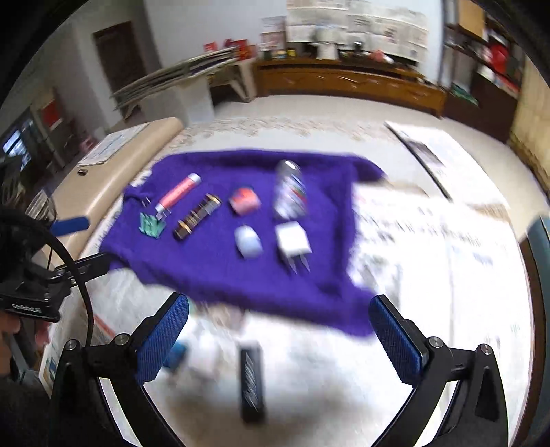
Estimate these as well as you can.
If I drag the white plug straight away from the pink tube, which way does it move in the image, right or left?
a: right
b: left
a
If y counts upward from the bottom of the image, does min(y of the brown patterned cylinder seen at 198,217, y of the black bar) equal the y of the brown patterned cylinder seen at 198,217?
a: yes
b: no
b
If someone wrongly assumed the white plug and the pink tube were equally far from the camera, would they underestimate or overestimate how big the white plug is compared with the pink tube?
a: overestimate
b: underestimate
a
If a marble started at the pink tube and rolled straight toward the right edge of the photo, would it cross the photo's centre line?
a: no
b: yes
b
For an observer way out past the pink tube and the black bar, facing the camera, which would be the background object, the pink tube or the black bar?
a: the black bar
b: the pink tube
a
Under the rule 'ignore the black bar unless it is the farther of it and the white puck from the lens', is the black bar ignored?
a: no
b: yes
b
